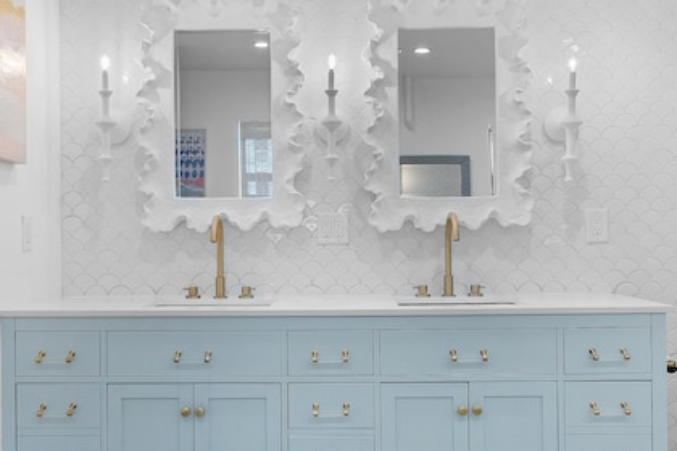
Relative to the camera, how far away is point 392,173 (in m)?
2.90

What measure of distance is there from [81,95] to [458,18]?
1.44 metres

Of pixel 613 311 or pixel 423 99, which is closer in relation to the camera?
pixel 613 311

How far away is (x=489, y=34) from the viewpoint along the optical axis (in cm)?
292

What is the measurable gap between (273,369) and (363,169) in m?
0.89

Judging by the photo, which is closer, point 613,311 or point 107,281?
point 613,311

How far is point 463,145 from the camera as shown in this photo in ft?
9.54

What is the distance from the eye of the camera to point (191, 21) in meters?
2.92

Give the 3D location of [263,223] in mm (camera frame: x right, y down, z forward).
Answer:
(-281, -8, 2934)

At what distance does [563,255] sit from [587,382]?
659mm

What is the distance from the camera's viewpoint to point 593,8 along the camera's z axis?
2.97 meters

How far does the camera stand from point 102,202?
9.66 feet

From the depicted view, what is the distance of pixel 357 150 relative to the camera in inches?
116

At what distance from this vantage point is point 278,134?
2.91 meters

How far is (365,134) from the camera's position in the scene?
2904 millimetres

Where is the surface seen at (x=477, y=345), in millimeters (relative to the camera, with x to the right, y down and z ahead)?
(430, 371, 2417)

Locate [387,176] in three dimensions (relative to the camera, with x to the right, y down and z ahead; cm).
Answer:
(18, -18, 289)

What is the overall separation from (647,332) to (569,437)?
0.40 meters

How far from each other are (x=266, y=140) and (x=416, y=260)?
72 cm

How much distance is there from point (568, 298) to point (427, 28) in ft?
3.62

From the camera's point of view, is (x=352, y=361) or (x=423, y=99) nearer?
(x=352, y=361)
